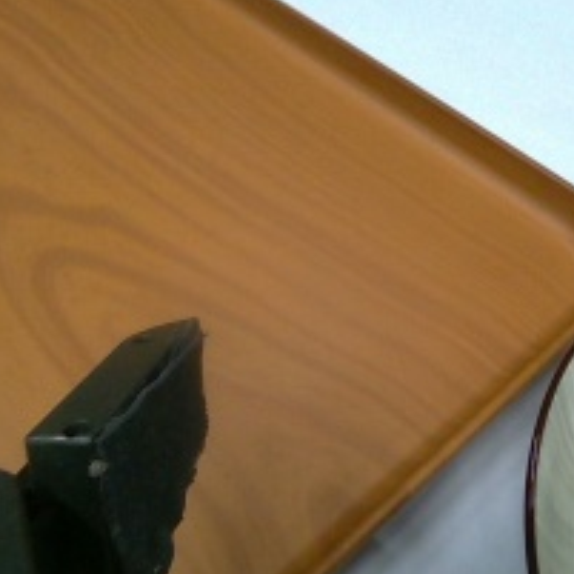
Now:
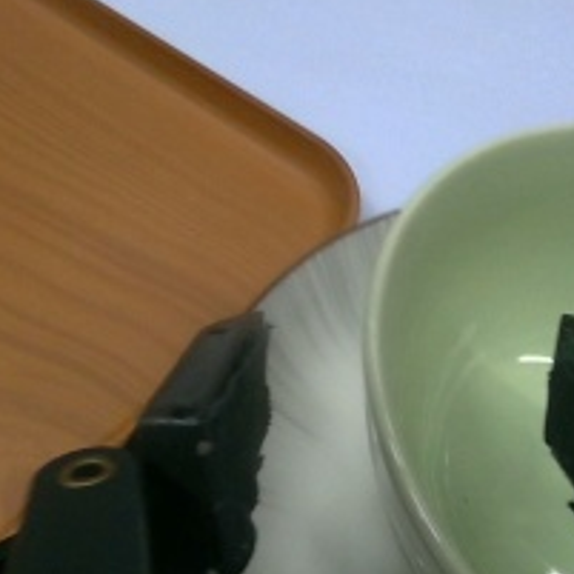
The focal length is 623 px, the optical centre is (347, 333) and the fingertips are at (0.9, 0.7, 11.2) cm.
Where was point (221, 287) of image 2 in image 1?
[494, 329]
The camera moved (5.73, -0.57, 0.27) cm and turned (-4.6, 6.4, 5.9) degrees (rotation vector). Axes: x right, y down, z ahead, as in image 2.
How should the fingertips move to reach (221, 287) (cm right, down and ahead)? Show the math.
Same point in image 1: (494, 329)
Lens distortion: small
With the camera's turn undone = (494, 329) rotated by (4.6, -6.4, -5.9) degrees = (419, 268)
Disparity in x = 419 − 221 = 198 px
Pixels from centre = 419 − 347 = 72 px
Depth = (focal length × move right − pixels from centre × move ahead) ÷ disparity = (623 × 5.73 − 72 × 0.27) ÷ 198 = (3569.79 − 19.44) ÷ 198 = 3550.35 ÷ 198 = 17.9 cm
Right of the camera = (x − centre x) × depth ÷ focal length = (221 − 347) × 17.9 ÷ 623 = -3.6 cm
Down from the camera = (y − centre y) × depth ÷ focal length = (287 − 333) × 17.9 ÷ 623 = -1.3 cm
From the fingertips = (right, down, depth) − fingertips = (-3.6, -1.3, 17.9) − (0.9, 0.7, 11.2) = (-4.5, -2.0, 6.7) cm
Is that point where the fingertips would close? no
